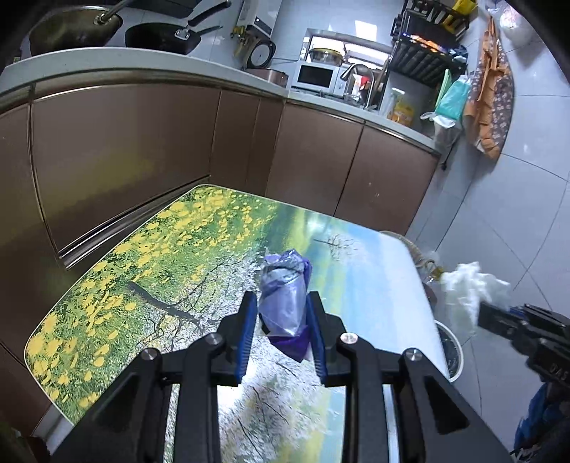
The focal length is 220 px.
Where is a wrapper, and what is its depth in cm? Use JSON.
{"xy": [283, 303], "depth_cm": 11.3}
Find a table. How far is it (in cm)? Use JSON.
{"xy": [149, 270], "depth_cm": 28.6}
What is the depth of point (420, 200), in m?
1.041
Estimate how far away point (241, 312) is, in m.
0.101
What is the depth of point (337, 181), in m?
1.173
